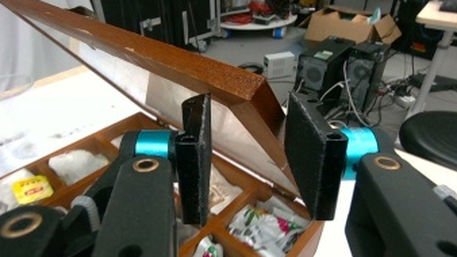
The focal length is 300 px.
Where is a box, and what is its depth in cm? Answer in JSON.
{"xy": [338, 22], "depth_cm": 227.1}
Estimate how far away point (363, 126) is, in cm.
157.2
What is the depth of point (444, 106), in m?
1.741
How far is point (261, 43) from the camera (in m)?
2.739
